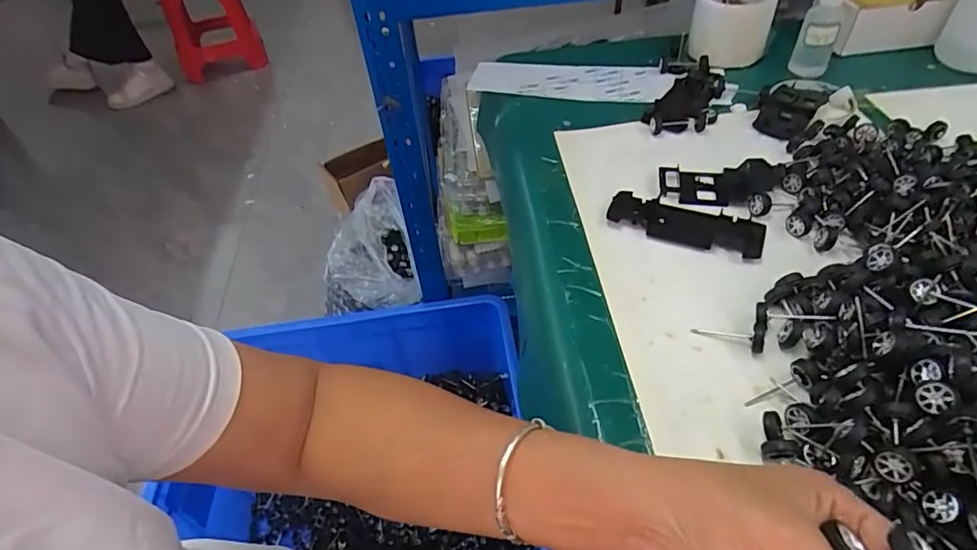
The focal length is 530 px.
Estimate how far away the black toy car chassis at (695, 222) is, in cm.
45.4
